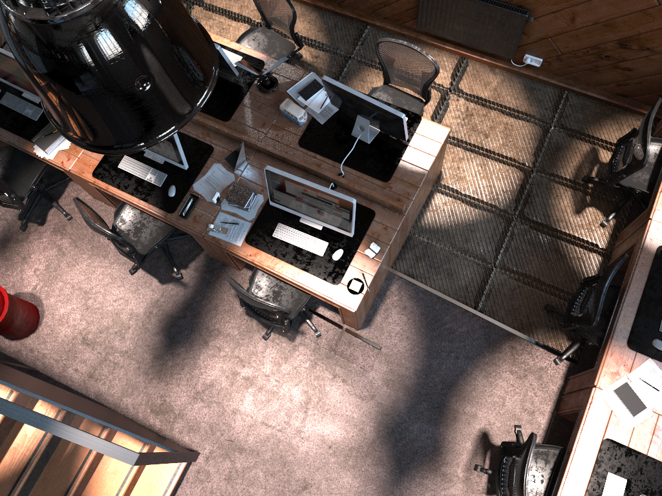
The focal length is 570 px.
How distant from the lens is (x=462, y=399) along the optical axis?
186 inches

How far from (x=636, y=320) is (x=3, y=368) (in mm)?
4654

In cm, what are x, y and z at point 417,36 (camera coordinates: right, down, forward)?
(89, -217, 588)

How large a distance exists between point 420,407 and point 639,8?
3624 millimetres

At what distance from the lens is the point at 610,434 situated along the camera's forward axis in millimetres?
3867

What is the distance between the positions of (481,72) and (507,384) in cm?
307

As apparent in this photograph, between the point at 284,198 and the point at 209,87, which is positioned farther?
the point at 284,198

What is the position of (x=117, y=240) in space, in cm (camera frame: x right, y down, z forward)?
(-177, -6, 474)

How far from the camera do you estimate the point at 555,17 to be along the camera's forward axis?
16.2 ft

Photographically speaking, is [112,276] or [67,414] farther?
[112,276]

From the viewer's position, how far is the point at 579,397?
4.21 metres

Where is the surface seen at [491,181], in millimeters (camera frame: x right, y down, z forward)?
(1495, -619, 5355)

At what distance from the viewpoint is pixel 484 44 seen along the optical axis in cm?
550

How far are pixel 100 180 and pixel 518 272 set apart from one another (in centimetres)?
368

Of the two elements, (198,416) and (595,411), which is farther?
(198,416)

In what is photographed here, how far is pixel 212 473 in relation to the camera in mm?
4686

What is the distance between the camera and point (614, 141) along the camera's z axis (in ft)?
17.7

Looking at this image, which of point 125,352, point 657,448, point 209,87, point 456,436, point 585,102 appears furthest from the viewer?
point 585,102

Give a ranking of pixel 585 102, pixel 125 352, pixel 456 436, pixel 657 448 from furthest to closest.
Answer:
pixel 585 102, pixel 125 352, pixel 456 436, pixel 657 448

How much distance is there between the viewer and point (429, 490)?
452 centimetres

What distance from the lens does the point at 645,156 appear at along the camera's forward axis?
4.23 m

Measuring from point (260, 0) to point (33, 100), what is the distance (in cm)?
224

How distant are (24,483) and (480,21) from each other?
5.27 m
